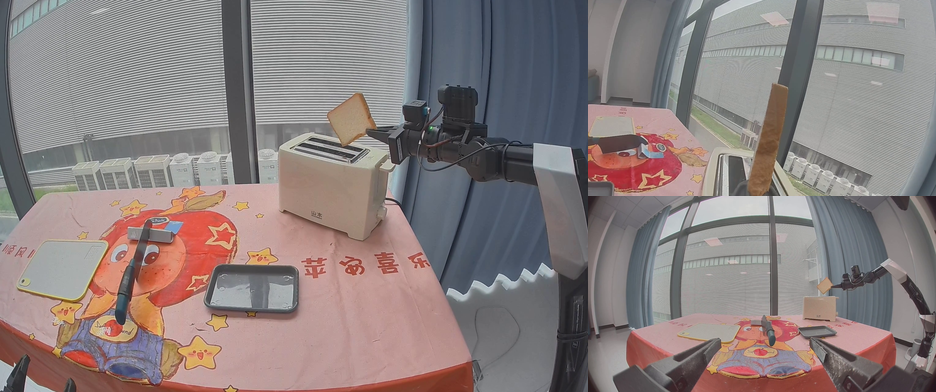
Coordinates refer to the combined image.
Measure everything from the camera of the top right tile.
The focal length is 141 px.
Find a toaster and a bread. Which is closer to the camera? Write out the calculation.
Toaster: pixel (730, 185), depth ≈ 17.2 cm
Bread: pixel (768, 142), depth ≈ 8.7 cm
Compare the depths: 8.7 < 17.2
Answer: bread
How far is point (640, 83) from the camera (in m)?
3.010
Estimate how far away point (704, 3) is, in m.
1.506
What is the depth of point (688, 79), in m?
1.669
